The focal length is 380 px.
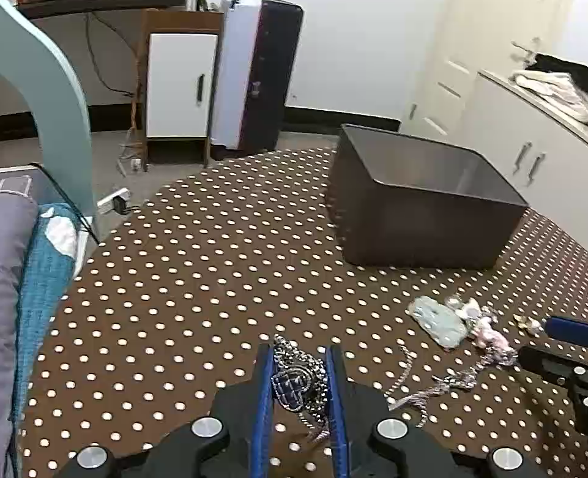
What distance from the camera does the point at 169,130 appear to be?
1498 mm

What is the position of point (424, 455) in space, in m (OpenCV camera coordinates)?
(0.026, 0.043, 0.063)

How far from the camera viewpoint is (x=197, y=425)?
0.07m

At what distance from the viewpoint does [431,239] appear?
0.841 feet

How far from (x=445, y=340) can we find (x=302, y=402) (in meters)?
0.13

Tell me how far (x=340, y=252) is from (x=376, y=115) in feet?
7.75

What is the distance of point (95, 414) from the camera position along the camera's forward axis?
0.14 metres

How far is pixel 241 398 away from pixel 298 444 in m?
0.09

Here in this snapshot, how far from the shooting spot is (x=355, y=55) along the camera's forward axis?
210.0cm

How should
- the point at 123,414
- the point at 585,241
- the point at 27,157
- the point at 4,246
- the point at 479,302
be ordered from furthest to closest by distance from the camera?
the point at 27,157 > the point at 585,241 > the point at 4,246 > the point at 479,302 > the point at 123,414

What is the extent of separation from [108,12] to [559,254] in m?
2.09

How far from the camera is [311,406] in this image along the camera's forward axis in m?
0.12

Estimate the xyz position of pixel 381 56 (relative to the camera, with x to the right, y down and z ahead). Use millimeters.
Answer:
(538, -1148, 2135)

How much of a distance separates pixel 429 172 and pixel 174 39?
128.8cm

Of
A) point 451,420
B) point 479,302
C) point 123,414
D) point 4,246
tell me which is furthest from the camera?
point 4,246

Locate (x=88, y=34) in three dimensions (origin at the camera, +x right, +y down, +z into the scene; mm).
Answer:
(-1073, -1090, 1563)

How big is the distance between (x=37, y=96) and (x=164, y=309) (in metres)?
0.56

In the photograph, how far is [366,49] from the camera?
82.22 inches

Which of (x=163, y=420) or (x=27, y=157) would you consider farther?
(x=27, y=157)

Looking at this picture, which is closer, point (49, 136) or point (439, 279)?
point (439, 279)

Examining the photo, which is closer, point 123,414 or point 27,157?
point 123,414

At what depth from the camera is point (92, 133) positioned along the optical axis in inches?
71.30

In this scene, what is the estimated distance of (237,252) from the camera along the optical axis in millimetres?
248
